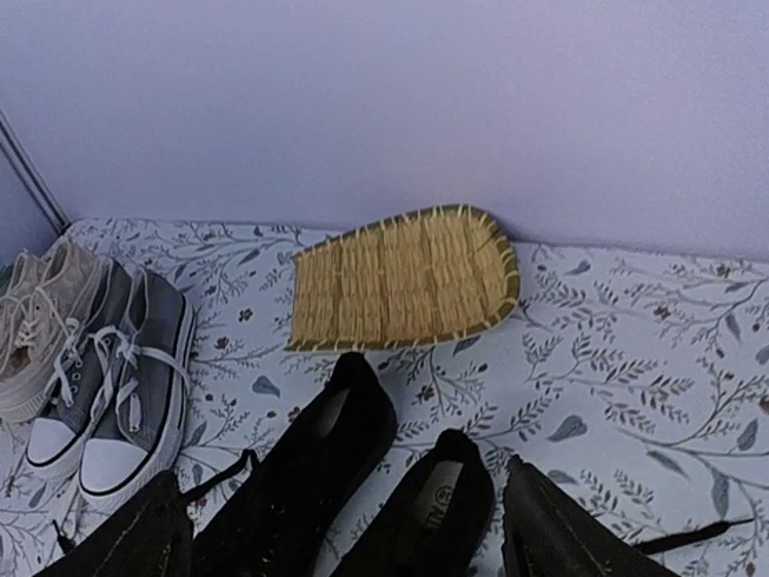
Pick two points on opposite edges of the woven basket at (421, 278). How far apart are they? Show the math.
True size ≈ 20.7 cm
Edge pixels: (294, 299), (516, 260)
Size in pixels = √((516 − 294)² + (299 − 260)²) = 225 px
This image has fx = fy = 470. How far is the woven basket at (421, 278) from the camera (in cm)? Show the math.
Distance = focal length × true size ÷ size in pixels = 470 × 20.7 ÷ 225 = 43.2 cm
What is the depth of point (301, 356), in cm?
42.3
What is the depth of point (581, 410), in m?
0.309
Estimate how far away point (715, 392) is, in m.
0.274
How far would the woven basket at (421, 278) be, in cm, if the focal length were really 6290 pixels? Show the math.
Distance = focal length × true size ÷ size in pixels = 6290 × 20.7 ÷ 225 = 578.7 cm
